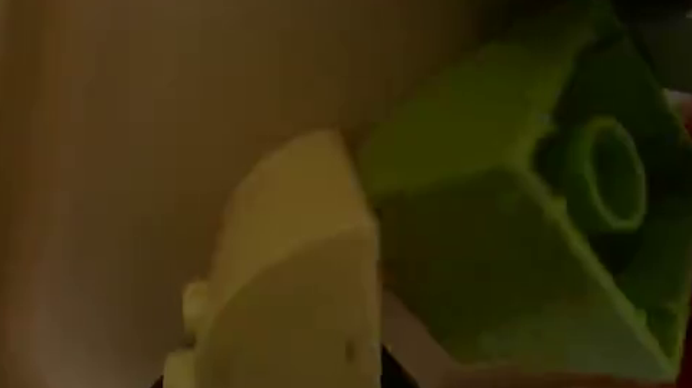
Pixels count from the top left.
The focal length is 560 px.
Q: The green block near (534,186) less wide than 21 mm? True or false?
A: false
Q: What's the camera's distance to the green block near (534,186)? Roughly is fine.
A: 5 cm
